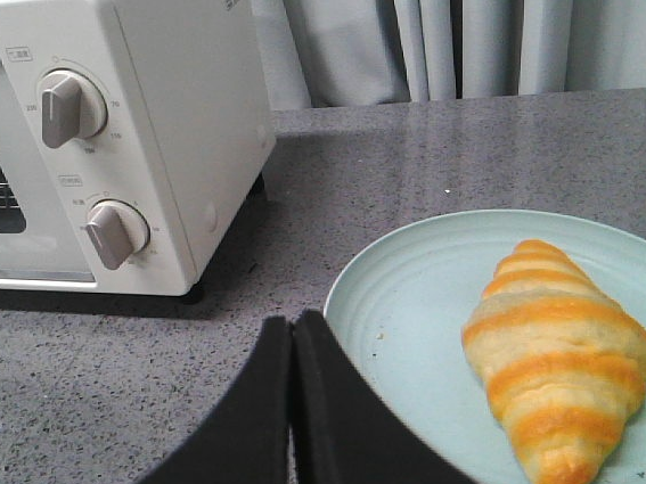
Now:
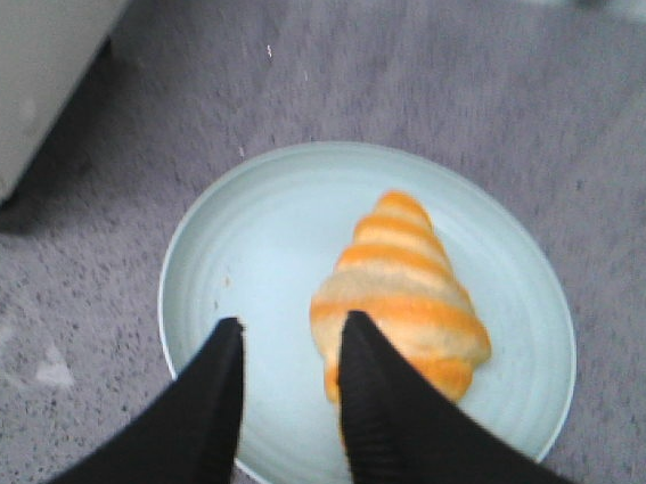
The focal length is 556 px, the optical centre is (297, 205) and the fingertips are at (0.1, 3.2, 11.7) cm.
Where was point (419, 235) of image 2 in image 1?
[556, 260]
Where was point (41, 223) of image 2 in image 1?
[223, 310]
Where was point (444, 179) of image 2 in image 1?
[575, 225]
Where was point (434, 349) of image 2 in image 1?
[589, 342]
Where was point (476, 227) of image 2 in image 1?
[621, 262]
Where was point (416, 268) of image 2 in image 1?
[556, 281]
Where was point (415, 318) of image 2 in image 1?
[561, 315]
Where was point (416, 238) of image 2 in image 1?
[552, 262]
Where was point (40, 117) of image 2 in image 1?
[218, 219]
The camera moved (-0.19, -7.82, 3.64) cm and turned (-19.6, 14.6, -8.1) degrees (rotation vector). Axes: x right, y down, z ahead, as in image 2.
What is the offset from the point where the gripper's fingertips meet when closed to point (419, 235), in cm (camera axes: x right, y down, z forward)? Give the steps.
In image 1: (556, 260)
Lens distortion: small
Corrected for the turn = (556, 260) rotated by (19.6, -14.6, 8.1) degrees = (404, 94)
Parallax in y = 94 - 235 = -141 px
Pixels from centre = 94 - 205 = -111 px
Depth = (focal length × move down - pixels from centre × move ahead) / parallax = (556 × (-7.82) - (-111) × 3.64) / (-141) = (-4347.92 - (-404.04)) / (-141) = -3943.88 / (-141) = 28.0 cm
Right of the camera = (x - centre x) × depth / focal length = (419 - 297) × 28.0 / 556 = 6.1 cm
Down from the camera = (y - centre y) × depth / focal length = (235 - 205) × 28.0 / 556 = 1.5 cm
From the fingertips = (right, down, depth) - fingertips = (6.1, 1.5, 28.0) - (0.1, 3.2, 11.7) = (6.0, -1.7, 16.3) cm
Between the fingers? no
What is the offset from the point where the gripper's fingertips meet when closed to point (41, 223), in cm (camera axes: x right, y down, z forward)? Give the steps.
In image 1: (223, 310)
Lens distortion: small
Corrected for the turn = (223, 310) rotated by (19.6, -14.6, 8.1) degrees = (68, 95)
Parallax in y = 95 - 223 = -128 px
Pixels from centre = 95 - 205 = -110 px
Depth = (focal length × move down - pixels from centre × move ahead) / parallax = (556 × (-7.82) - (-110) × 3.64) / (-128) = (-4347.92 - (-400.4)) / (-128) = -3947.52 / (-128) = 30.8 cm
Right of the camera = (x - centre x) × depth / focal length = (41 - 297) × 30.8 / 556 = -14.2 cm
Down from the camera = (y - centre y) × depth / focal length = (223 - 205) × 30.8 / 556 = 1.0 cm
From the fingertips = (right, down, depth) - fingertips = (-14.2, 1.0, 30.8) - (0.1, 3.2, 11.7) = (-14.3, -2.2, 19.1) cm
Between the fingers? no
